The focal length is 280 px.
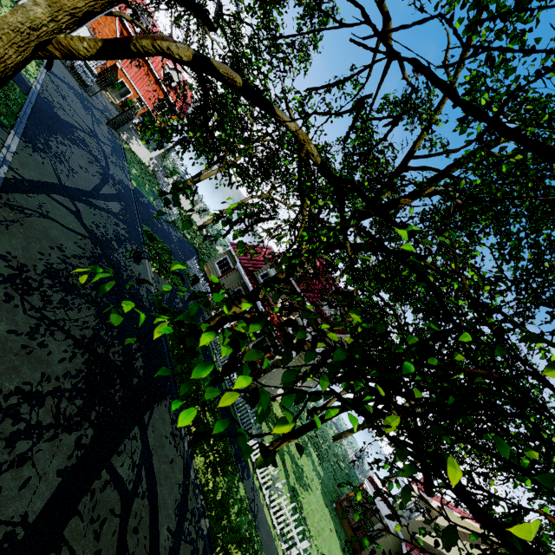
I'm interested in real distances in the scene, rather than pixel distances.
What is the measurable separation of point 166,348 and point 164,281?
4.97 metres

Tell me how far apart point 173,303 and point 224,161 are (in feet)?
74.1

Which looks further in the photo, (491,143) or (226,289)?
(226,289)

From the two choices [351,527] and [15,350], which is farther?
[351,527]

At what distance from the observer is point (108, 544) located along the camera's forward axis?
5172 millimetres

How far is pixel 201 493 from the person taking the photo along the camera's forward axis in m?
8.29

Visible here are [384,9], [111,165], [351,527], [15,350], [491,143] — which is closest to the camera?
[491,143]

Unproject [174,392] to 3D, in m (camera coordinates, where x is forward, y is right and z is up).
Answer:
(10.16, -3.76, -4.21)

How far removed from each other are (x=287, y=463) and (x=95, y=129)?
85.0 feet

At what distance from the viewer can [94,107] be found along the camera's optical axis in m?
23.6

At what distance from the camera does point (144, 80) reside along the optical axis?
34.6 meters

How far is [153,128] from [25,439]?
8882mm

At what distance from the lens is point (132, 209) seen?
17453 mm

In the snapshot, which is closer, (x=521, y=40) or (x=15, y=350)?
(x=521, y=40)

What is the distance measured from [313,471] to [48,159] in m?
24.8

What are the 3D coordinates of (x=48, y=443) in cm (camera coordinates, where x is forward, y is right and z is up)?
(521, -429, -312)

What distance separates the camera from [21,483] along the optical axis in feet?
14.7

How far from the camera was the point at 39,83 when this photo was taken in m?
15.1

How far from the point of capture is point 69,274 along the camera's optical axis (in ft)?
27.8

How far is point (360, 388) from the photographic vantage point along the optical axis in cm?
247

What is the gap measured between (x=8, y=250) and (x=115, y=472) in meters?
5.92

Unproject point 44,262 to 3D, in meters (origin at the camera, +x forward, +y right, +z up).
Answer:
(7.79, -6.54, 0.43)

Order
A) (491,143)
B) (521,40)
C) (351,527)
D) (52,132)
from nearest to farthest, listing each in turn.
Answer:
(491,143) → (521,40) → (52,132) → (351,527)
